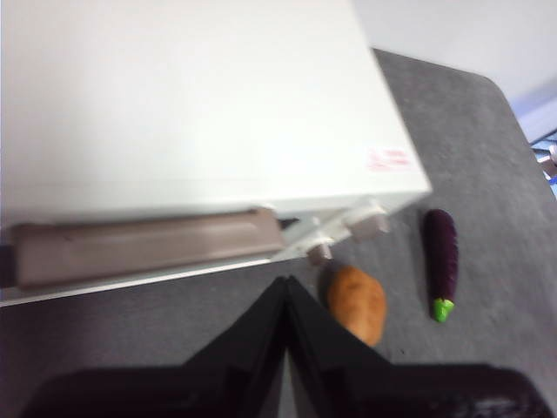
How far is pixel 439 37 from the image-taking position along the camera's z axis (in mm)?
749

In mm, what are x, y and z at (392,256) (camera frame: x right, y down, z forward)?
(150, 66, 555)

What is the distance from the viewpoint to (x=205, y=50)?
0.260m

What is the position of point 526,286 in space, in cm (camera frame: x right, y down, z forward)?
(41.5, 13.2, 68.4)

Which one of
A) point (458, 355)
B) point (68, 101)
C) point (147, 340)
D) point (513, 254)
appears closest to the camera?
point (68, 101)

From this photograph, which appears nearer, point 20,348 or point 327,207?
point 327,207

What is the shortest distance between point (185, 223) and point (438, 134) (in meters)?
0.644

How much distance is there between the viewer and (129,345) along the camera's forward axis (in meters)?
0.350

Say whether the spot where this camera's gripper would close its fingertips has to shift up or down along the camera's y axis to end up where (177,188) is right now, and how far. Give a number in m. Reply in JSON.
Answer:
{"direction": "up", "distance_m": 0.041}

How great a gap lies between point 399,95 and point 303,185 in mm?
557

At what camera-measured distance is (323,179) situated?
262 mm

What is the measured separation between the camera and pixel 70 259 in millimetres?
183

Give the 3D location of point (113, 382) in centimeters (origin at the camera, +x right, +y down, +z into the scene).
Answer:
(-2.4, 2.4, 5.5)

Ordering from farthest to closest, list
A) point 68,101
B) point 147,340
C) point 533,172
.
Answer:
point 533,172
point 147,340
point 68,101

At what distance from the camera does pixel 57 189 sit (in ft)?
0.585

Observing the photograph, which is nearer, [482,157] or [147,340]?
[147,340]

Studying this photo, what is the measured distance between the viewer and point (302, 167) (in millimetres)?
258

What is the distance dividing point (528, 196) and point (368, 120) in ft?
2.181

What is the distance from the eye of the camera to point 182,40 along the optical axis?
25.3cm

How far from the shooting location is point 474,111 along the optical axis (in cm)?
85.3

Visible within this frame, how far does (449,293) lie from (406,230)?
0.353 feet

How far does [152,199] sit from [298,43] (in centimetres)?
18.8

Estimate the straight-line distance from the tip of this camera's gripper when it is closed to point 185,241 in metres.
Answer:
0.106

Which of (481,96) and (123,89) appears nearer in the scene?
(123,89)

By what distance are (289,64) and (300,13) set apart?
2.68 inches

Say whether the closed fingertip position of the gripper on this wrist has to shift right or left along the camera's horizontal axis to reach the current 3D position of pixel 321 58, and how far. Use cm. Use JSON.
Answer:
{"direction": "right", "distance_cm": 2.8}

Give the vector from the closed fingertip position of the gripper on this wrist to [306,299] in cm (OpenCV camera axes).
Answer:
(0.5, -0.4, -1.2)
